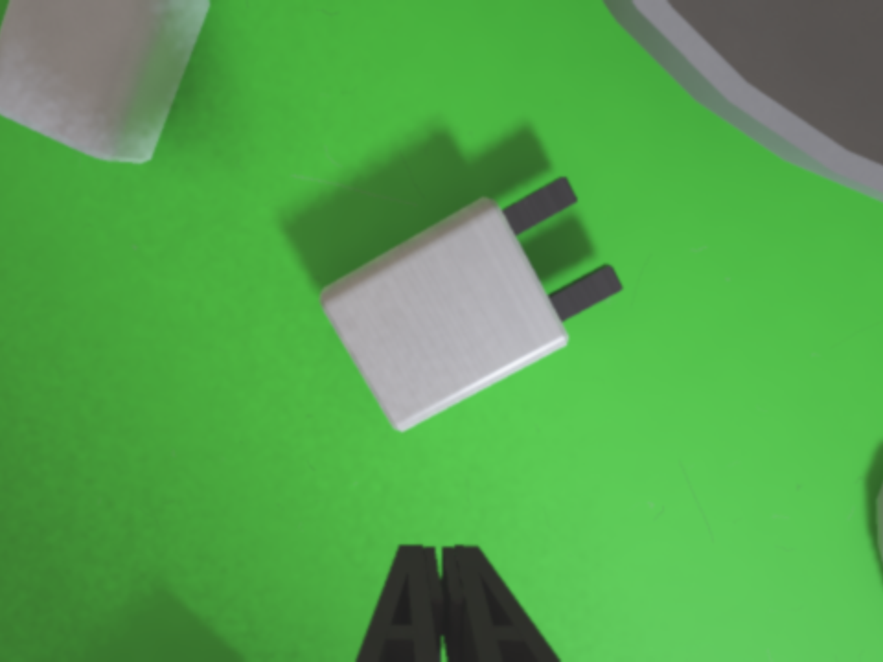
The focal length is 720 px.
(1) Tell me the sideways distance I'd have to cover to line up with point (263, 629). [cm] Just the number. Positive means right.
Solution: -3.9
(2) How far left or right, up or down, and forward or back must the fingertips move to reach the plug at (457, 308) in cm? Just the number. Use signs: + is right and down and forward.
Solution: (0.8, -3.4, 5.0)
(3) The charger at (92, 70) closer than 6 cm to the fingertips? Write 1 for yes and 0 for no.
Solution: 0
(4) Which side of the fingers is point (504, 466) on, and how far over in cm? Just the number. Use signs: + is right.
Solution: 2.2
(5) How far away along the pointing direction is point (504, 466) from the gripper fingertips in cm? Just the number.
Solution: 6.3
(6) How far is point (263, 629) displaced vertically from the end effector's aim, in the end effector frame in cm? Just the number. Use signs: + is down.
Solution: 5.6
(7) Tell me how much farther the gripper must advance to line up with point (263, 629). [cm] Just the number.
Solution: 6.3
